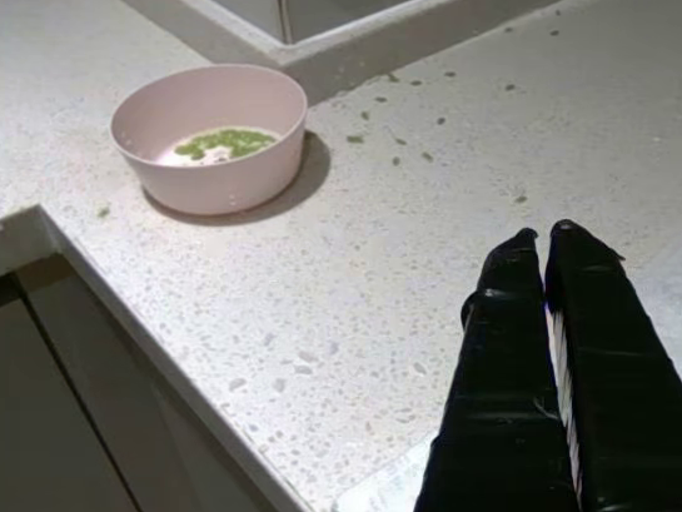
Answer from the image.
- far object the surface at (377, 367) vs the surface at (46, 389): the surface at (46, 389)
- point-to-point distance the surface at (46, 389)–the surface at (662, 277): 45.1 cm
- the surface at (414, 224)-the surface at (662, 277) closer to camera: the surface at (662, 277)
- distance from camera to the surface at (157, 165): 49.5 cm
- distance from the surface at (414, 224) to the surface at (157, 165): 15.1 cm
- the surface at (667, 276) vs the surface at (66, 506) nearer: the surface at (667, 276)
